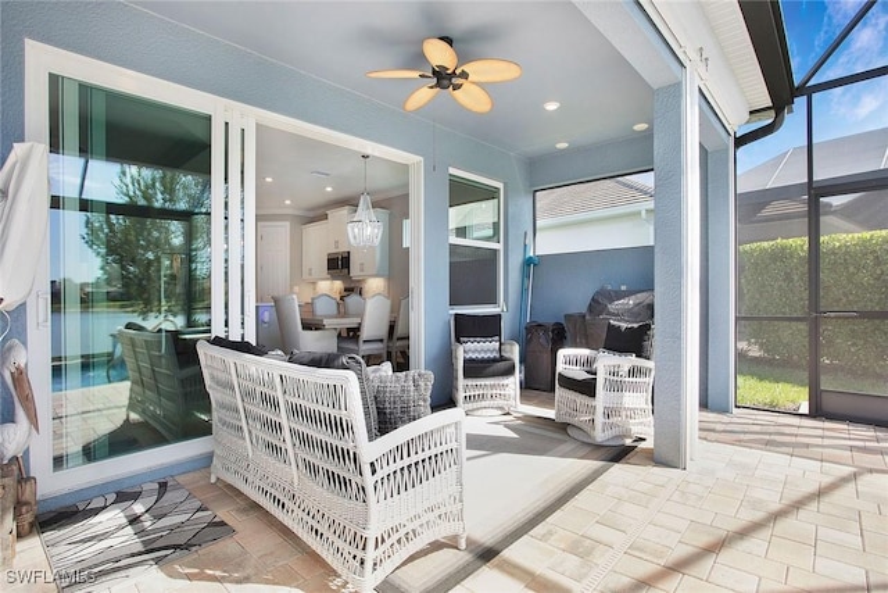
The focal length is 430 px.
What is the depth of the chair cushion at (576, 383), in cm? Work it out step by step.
Edges: (557, 379), (596, 385)
Actual size ≈ 31.6 cm
Size in pixels = √((596 − 557)² + (385 − 379)²) = 39 px
Depth = focal length × actual size ÷ size in pixels = 430 × 31.6 ÷ 39 = 348.4 cm
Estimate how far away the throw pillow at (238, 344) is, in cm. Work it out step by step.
Edges: (208, 340), (268, 353)
Actual size ≈ 32.1 cm
Size in pixels = √((268 − 208)² + (353 − 340)²) = 61 px
Depth = focal length × actual size ÷ size in pixels = 430 × 32.1 ÷ 61 = 226.3 cm
